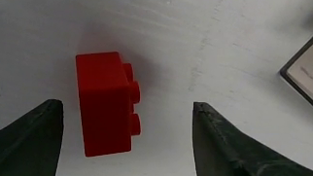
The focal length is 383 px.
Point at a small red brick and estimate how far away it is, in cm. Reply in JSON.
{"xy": [105, 104], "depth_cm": 14.5}
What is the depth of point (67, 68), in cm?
17.1
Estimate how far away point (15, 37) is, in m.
0.160
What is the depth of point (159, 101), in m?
0.188
